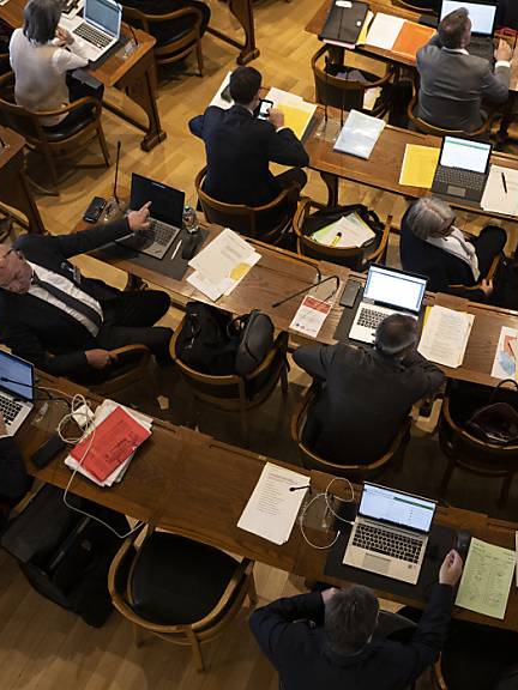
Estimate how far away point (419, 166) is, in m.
5.22
